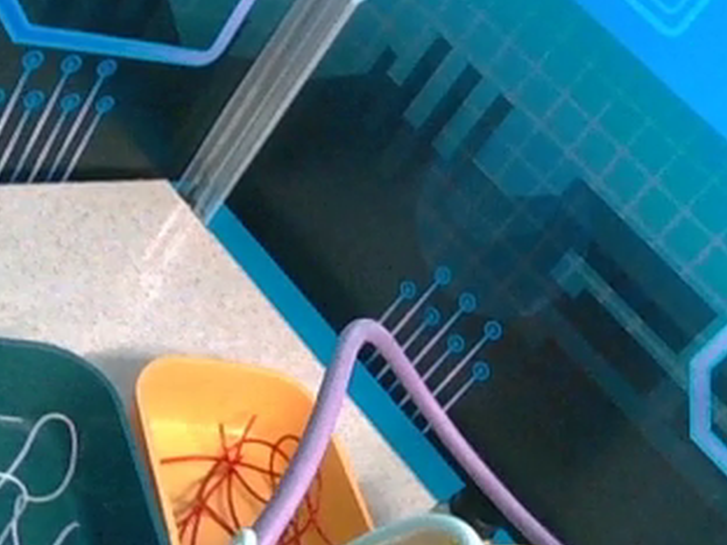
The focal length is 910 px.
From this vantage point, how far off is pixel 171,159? Approx. 97.5 cm.
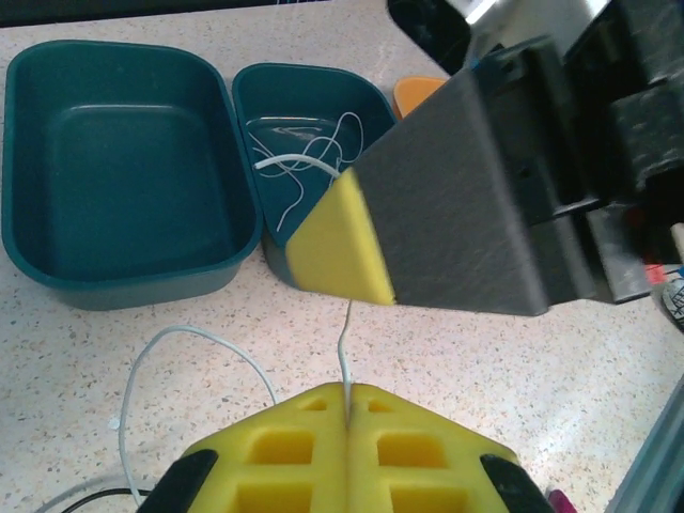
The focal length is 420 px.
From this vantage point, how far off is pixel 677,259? Approx. 8.6 cm.
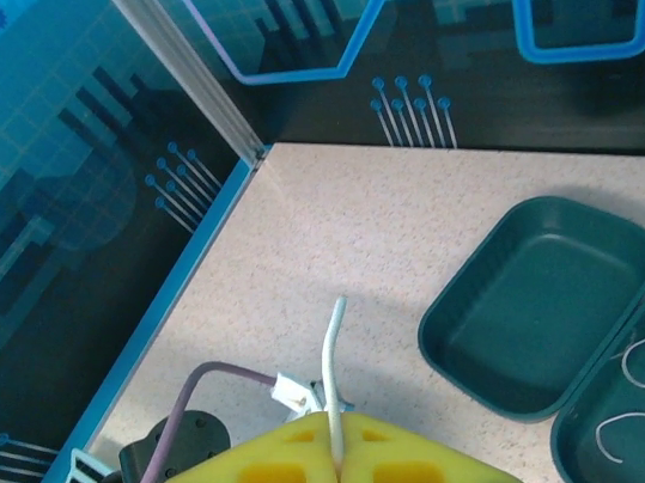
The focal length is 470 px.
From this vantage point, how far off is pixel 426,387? Approx. 53.1 cm.
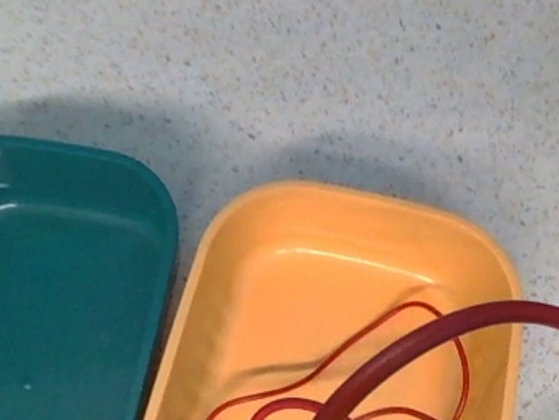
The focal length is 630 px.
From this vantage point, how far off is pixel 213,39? Approx. 45.0 cm.
